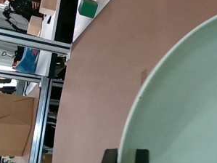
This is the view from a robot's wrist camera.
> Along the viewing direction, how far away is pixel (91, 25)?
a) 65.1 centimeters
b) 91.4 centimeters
b
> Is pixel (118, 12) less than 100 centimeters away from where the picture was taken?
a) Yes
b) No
a
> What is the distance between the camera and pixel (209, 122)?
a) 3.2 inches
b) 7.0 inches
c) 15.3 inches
b
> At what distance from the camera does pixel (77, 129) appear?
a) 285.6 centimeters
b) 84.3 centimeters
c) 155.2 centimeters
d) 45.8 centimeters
b
